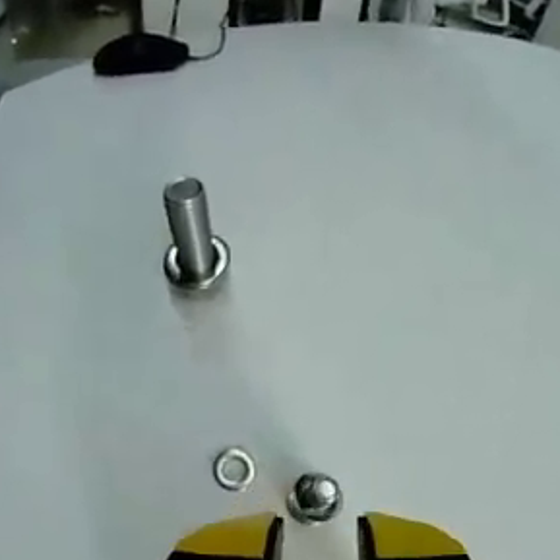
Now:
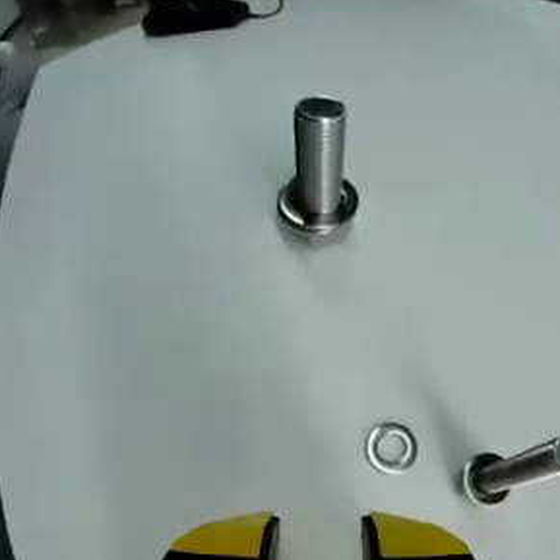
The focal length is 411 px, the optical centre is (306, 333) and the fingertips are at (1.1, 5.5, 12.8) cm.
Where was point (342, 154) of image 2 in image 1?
[209, 225]
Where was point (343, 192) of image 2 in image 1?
[218, 251]
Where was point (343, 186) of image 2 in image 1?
[218, 246]
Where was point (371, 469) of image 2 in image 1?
[222, 488]
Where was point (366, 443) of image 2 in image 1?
[215, 466]
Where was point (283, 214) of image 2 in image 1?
[167, 270]
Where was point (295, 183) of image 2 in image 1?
[174, 246]
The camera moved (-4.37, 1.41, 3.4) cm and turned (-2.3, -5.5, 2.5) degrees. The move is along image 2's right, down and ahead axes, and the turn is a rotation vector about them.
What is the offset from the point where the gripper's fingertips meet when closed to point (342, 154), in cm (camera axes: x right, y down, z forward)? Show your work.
In image 1: (209, 225)
Lens distortion: too large to triangulate
Depth ≈ 15.0 cm
Right of the camera ≈ 1.4 cm
Down from the camera ≈ -7.1 cm
Offset = (right, down, depth) - fingertips = (1.4, -7.1, 15.0) - (1.1, 5.5, 12.8) = (0.3, -12.6, 2.2) cm
Would closing now pinch that exact spot? no
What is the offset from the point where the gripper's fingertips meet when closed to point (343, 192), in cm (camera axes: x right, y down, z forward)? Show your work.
In image 1: (218, 251)
Lens distortion: small
Corrected for the turn = (218, 251) rotated by (2.3, 5.5, -2.5) degrees = (254, 238)
Shift in x = 254 - 343 = -89 px
Pixels from centre = 254 - 306 = -52 px
Depth = (focal length · move right - pixels from centre · move ahead) / shift = (411 · (-4.37) - (-52) · 3.4) / (-89) = (-1796.07 - (-176.8)) / (-89) = -1619.27 / (-89) = 18.2 cm
Right of the camera ≈ 1.7 cm
Down from the camera ≈ -6.5 cm
Offset = (right, down, depth) - fingertips = (1.7, -6.5, 18.2) - (1.1, 5.5, 12.8) = (0.6, -12.0, 5.4) cm
Would closing now pinch that exact spot? no
